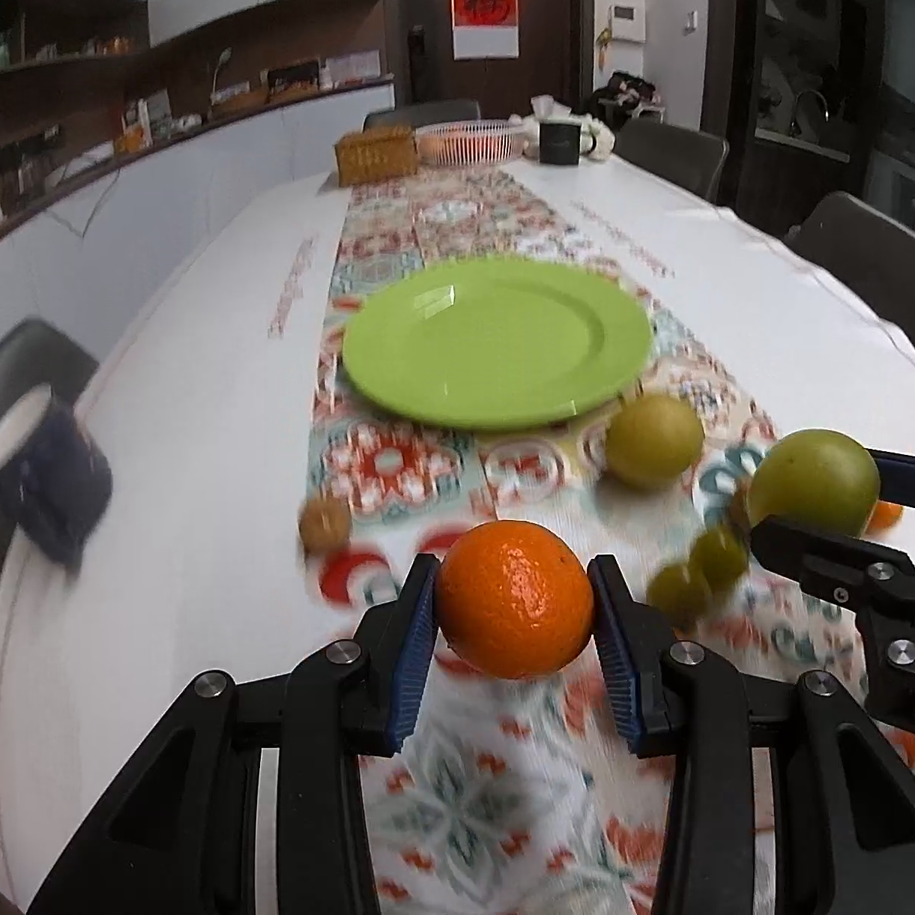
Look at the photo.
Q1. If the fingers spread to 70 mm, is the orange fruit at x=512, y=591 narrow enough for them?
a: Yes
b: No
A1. a: Yes

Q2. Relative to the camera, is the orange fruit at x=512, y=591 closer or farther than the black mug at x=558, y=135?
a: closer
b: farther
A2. a: closer

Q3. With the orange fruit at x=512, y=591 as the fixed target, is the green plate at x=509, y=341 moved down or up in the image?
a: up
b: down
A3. b: down

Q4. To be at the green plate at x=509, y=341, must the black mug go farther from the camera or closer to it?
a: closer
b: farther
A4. a: closer

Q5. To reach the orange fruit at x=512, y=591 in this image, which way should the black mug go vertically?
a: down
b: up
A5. a: down

